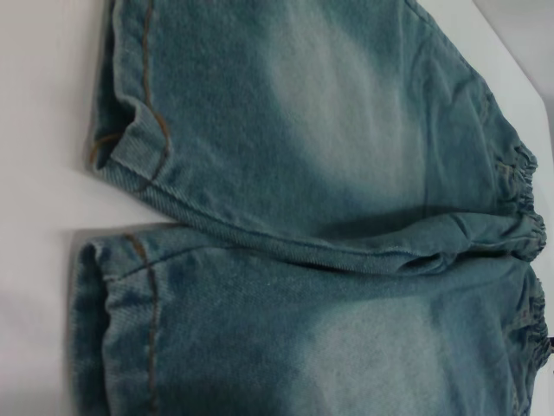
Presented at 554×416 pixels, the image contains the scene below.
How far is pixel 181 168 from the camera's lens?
0.183 m

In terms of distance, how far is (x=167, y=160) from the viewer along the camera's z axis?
17.6cm

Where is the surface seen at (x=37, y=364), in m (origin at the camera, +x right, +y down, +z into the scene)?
(-0.064, 0.042, 0.146)

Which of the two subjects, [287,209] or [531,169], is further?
[531,169]

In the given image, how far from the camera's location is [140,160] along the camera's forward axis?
0.555 feet

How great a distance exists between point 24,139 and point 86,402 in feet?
0.254

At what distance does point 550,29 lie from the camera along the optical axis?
2.026ft

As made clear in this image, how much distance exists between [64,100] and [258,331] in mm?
111

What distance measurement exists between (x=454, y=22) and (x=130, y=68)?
41.0 centimetres

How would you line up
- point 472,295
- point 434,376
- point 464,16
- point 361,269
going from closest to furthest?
point 361,269
point 434,376
point 472,295
point 464,16

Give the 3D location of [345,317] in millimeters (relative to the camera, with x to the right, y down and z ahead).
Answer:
(38, 54, 267)

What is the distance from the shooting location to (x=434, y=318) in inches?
13.84

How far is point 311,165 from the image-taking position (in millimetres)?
265

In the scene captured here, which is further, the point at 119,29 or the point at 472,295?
the point at 472,295

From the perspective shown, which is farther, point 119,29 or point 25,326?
point 119,29

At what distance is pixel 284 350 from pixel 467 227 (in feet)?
0.594

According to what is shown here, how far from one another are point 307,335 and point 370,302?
0.202ft

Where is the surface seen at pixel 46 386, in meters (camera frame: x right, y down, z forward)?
(-0.062, 0.049, 0.147)

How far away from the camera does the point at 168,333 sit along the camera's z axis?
0.557ft

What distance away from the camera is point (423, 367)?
1.076 ft

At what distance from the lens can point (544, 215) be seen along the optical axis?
2.299 feet

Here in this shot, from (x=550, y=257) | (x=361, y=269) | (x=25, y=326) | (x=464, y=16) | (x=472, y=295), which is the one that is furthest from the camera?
(x=550, y=257)

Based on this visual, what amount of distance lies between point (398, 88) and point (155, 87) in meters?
0.221
